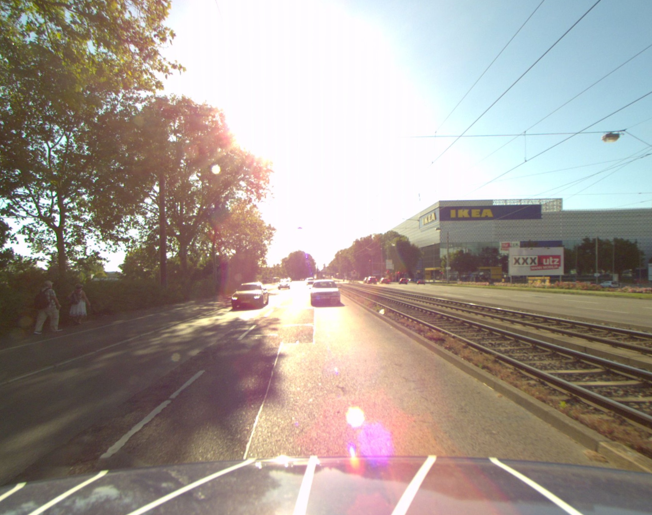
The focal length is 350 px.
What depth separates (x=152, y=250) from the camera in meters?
26.8

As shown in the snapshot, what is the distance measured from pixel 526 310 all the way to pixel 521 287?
1173 inches

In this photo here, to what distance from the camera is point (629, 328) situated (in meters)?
10.6

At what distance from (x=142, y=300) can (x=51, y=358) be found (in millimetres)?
11863

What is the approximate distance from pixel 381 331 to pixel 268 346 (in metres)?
3.50

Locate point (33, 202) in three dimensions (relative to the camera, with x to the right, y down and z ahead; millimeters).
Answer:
(-13372, -2459, 15662)

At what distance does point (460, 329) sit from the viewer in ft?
37.3

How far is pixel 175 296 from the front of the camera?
23.6 metres

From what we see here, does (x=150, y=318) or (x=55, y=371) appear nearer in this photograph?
(x=55, y=371)

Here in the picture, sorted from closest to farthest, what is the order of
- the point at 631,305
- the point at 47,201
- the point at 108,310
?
1. the point at 108,310
2. the point at 47,201
3. the point at 631,305

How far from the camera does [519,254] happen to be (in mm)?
54421

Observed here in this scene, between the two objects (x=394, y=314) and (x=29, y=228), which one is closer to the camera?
(x=394, y=314)

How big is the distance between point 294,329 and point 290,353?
11.4 ft

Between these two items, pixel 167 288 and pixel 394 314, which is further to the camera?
pixel 167 288

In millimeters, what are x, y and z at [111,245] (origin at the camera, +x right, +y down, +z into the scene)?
(-11006, -609, 17551)

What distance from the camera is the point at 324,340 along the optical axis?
357 inches

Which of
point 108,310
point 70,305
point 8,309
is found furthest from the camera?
point 108,310

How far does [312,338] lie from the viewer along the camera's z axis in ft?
31.2

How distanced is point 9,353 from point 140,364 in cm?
394

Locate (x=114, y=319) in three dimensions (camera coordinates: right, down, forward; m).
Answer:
(-9.37, 2.73, 14.92)

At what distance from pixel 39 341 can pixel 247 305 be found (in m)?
10.5

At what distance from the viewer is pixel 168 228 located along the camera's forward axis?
90.2 ft

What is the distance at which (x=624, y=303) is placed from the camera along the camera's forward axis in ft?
67.7
